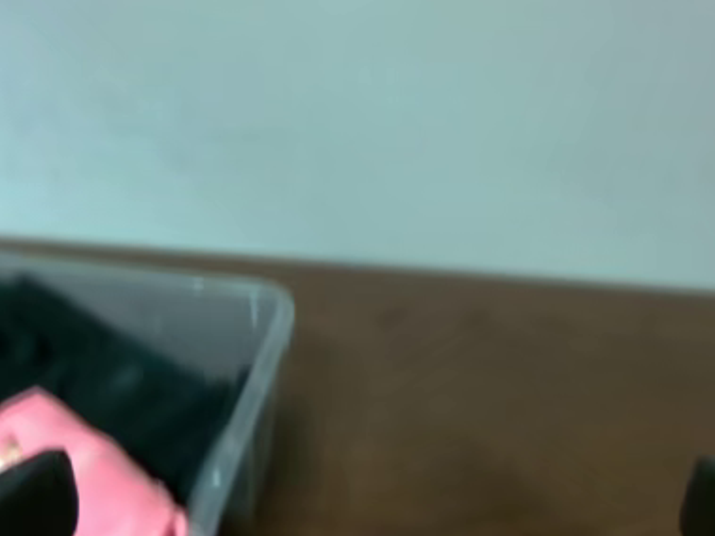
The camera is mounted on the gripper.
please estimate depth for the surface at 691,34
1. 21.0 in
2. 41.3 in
1. 21.0 in
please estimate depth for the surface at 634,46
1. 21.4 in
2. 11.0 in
1. 21.4 in
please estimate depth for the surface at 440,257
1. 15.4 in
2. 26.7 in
2. 26.7 in
